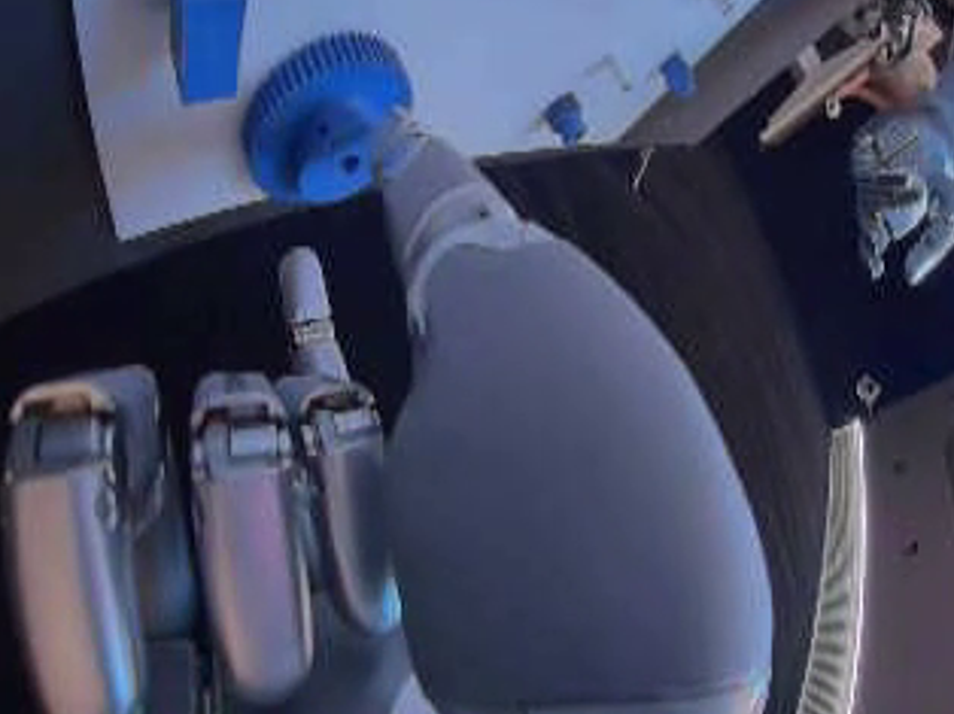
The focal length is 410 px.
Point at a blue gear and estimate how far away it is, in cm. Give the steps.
Pixel: (323, 110)
Edge pixels: (277, 200), (366, 34)
Apparent span = sqrt((366 - 277)^2 + (200 - 34)^2) = 188 px
True span: about 5.3 cm
Depth = focal length * true span / apparent span = 410 * 5.3 / 188 = 11.6 cm
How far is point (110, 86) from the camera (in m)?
0.079
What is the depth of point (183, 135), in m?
0.108
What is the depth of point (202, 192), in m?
0.134
